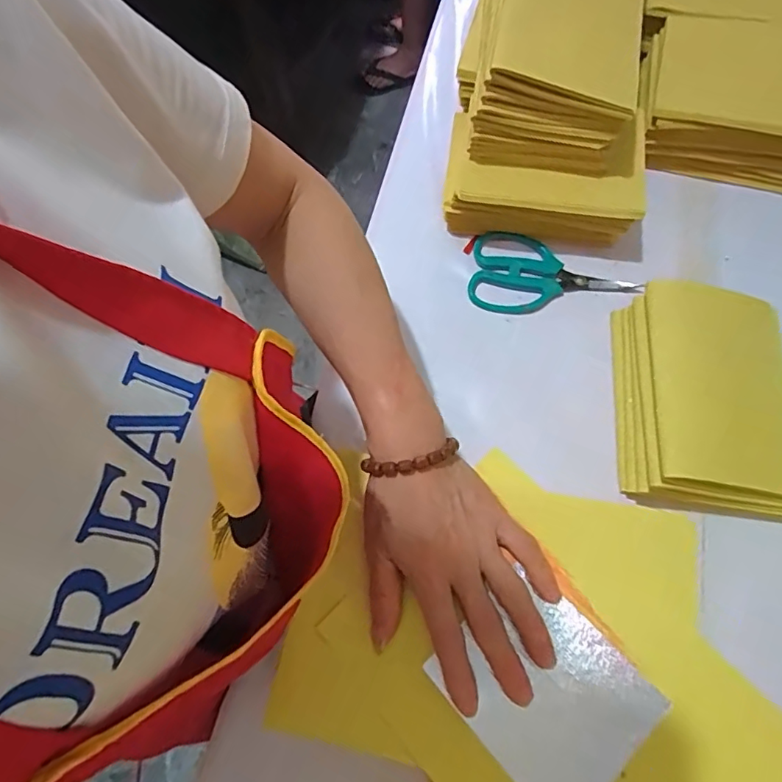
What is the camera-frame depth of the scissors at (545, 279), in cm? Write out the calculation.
Edge pixels: (467, 284), (643, 284)
Actual size parallel to the image plane ≈ 16.3 cm
Size in pixels = 643 - 467 = 176 px
Focal length ≈ 530 px
Depth = focal length · actual size / size in pixels = 530 · 16.3 / 176 = 49.1 cm
